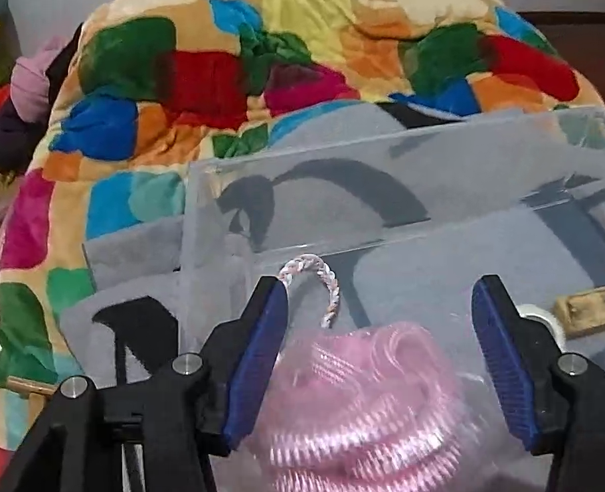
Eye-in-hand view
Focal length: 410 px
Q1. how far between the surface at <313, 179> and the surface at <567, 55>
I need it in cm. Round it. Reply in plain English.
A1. The distance from the surface at <313, 179> to the surface at <567, 55> is 187 cm.

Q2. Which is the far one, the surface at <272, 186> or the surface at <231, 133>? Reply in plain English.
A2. From the camera's viewpoint, the farther of the surface at <272, 186> and the surface at <231, 133> is the surface at <231, 133>.

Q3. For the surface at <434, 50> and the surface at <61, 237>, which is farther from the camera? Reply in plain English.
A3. Of the surface at <434, 50> and the surface at <61, 237>, the one with the larger depth is the surface at <434, 50>.

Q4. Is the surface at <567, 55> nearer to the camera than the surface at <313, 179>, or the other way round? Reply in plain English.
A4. Of the two, the surface at <313, 179> and the surface at <567, 55>, the one nearest the camera is the surface at <313, 179>.

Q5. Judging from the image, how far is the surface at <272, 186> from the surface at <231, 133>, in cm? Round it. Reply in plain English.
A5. The surface at <272, 186> and the surface at <231, 133> sit about 38 cm from each other.

